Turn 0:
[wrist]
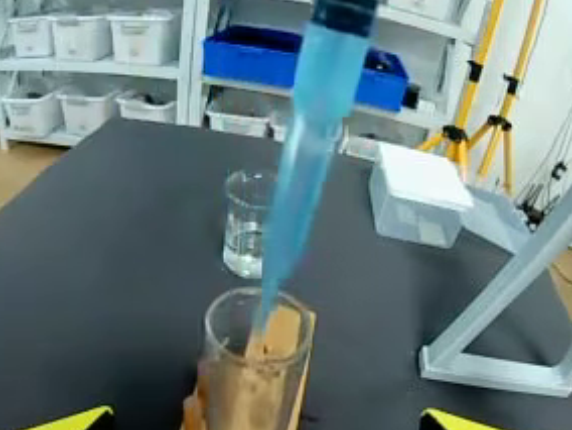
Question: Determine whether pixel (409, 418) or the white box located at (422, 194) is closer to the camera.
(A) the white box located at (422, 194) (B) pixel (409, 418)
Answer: (B) pixel (409, 418)

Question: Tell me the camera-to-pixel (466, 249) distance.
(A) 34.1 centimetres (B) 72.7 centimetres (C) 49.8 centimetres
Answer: (C) 49.8 centimetres

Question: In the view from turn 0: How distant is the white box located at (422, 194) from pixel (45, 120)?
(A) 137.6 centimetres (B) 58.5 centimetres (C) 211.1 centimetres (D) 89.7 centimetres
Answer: (C) 211.1 centimetres

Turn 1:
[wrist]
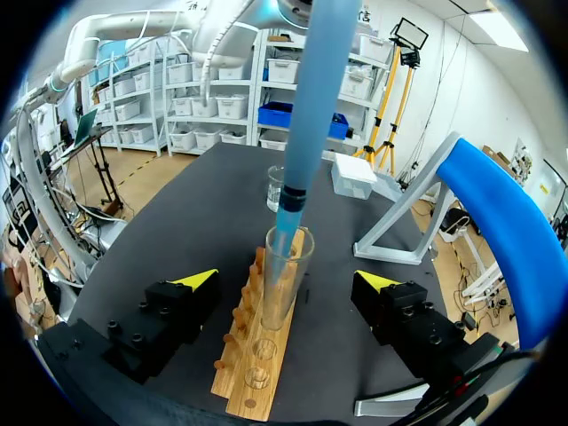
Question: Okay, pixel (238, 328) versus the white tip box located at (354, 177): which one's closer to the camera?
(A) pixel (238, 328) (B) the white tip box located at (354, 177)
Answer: (A) pixel (238, 328)

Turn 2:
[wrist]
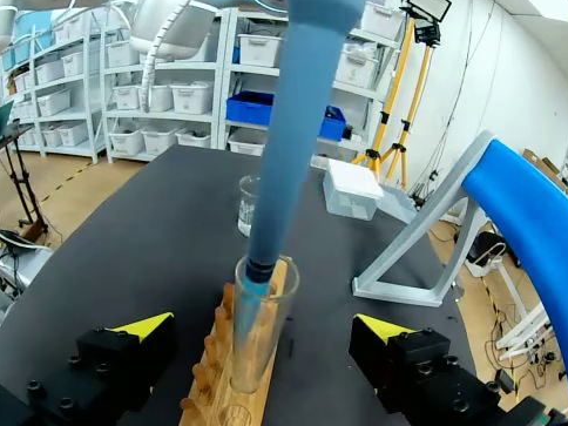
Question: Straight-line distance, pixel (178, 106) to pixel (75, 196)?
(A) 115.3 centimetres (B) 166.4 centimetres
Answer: (A) 115.3 centimetres

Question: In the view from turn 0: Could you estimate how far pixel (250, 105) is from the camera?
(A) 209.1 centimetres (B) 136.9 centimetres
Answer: (A) 209.1 centimetres

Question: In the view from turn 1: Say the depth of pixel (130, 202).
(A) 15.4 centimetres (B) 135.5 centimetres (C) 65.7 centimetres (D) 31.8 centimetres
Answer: (B) 135.5 centimetres

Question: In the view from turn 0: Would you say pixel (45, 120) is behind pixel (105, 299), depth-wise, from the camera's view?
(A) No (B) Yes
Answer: (B) Yes

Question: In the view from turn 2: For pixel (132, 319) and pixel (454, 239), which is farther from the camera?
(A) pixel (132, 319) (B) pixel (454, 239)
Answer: (B) pixel (454, 239)

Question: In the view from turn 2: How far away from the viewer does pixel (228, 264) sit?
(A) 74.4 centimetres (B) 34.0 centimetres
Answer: (B) 34.0 centimetres

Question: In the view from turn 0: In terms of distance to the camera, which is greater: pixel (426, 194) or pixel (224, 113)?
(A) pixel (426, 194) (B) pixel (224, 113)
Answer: (B) pixel (224, 113)

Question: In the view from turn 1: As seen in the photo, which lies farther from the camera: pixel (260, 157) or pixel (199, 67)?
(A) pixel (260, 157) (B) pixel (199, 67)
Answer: (B) pixel (199, 67)

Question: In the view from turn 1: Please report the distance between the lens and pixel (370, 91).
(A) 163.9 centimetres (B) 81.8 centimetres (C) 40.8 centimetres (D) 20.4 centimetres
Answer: (A) 163.9 centimetres

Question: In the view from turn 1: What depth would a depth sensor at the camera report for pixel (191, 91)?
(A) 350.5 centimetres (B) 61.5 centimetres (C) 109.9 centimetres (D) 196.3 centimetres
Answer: (D) 196.3 centimetres

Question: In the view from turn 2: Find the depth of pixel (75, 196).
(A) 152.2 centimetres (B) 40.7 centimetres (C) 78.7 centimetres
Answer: (A) 152.2 centimetres

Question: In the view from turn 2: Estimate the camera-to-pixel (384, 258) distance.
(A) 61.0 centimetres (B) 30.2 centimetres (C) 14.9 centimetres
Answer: (B) 30.2 centimetres

